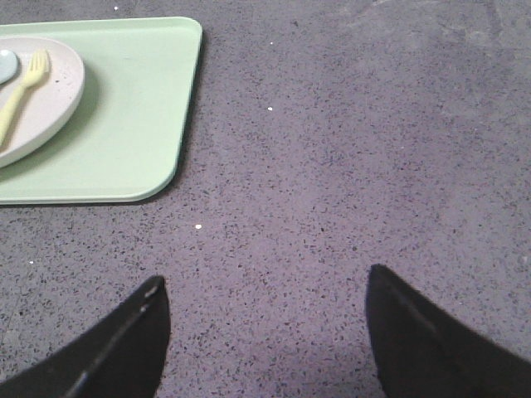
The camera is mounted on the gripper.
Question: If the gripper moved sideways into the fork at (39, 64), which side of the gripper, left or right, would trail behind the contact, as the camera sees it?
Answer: right

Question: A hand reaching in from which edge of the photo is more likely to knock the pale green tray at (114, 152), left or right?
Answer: left

